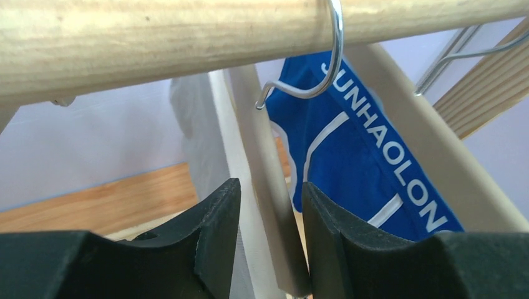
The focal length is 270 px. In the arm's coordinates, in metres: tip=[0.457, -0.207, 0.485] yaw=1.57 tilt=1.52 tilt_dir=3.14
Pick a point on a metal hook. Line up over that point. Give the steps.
Metal hook: pixel (514, 43)
Spot straight below the gripper: (267, 185)
Error right in the image ≈ 0.185 m
Error up in the image ≈ 0.120 m
Image right, in the arm's axes = (cos(yaw), sin(yaw)) = (cos(1.57), sin(1.57)) = (0.001, 1.000)
Image up, in the arm's axes = (-sin(yaw), cos(yaw)) = (-1.000, 0.001)
Move = error right · image right + error up · image up = 0.185 · (0.001, 1.000) + 0.120 · (-1.000, 0.001) = (-0.120, 0.185) m
Goal = tip + move = (0.457, -0.207) + (-0.120, 0.185) = (0.337, -0.022) m
Distance to move = √((-0.120)² + 0.185²) = 0.221 m
Already lined up (within 0.02 m)? 0.221 ≥ 0.02, so no
